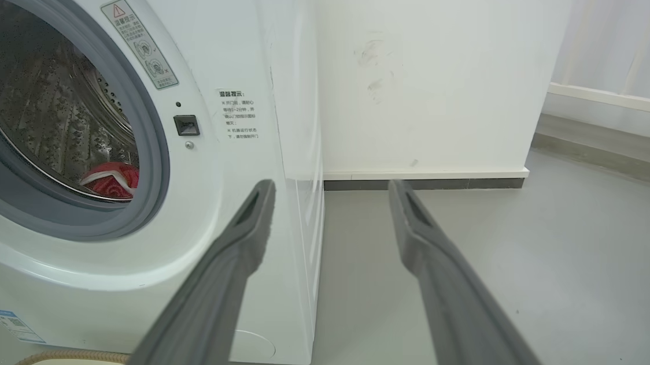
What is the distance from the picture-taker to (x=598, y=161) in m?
1.08

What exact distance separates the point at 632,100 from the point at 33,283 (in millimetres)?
1899

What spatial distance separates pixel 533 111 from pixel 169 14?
983 mm

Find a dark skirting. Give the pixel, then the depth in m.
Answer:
[421,183], 1.000 m

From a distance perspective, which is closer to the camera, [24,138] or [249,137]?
[249,137]

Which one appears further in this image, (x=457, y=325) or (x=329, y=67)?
(x=329, y=67)

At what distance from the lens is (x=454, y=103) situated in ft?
2.78

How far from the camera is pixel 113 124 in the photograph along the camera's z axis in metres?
0.72

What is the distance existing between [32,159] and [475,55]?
101.1 centimetres

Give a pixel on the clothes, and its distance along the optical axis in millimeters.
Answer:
(110, 179), 527 millimeters

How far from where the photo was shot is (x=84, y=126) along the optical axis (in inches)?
25.91

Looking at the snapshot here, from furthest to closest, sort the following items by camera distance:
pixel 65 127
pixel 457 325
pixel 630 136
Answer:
pixel 630 136 → pixel 65 127 → pixel 457 325

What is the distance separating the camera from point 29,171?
1.454 feet

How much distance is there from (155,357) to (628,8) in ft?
5.54

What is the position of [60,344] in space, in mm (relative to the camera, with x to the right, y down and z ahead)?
(-529, 325, 558)

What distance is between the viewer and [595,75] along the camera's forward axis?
116.5 centimetres

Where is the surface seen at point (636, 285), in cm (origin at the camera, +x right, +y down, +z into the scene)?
(72.6, 24.2, 62.9)

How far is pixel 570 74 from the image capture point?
4.029 feet

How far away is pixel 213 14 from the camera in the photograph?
224 millimetres
